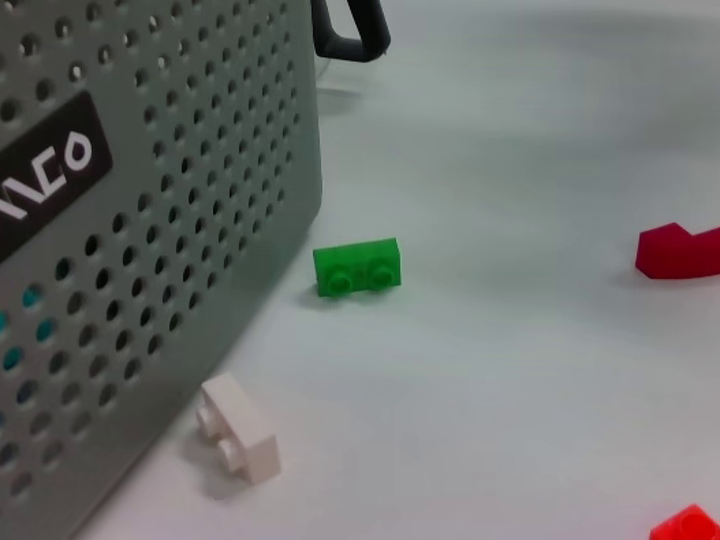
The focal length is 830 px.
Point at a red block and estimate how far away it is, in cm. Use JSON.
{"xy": [672, 253], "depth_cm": 30.0}
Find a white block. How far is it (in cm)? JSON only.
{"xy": [228, 420], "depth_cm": 24.1}
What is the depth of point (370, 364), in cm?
27.8
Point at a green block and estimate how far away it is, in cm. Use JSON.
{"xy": [360, 267], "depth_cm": 30.4}
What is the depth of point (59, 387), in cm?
19.9
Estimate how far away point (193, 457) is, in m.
0.249
